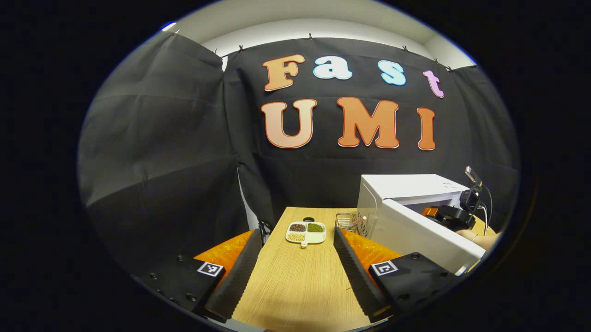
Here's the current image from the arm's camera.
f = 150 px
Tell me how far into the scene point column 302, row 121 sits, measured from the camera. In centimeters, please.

79.6 centimeters

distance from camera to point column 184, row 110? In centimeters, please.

55.7 centimeters

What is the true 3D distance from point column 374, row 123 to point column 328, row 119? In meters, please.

0.260 meters

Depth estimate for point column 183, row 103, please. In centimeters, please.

54.4 centimeters

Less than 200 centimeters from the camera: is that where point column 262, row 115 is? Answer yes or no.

yes

